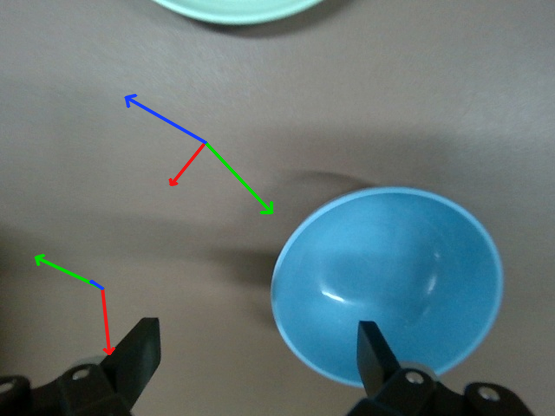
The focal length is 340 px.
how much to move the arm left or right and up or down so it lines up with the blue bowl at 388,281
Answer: right 9.2 centimetres, up 0.2 centimetres
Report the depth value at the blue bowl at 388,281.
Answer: approx. 25.3 centimetres
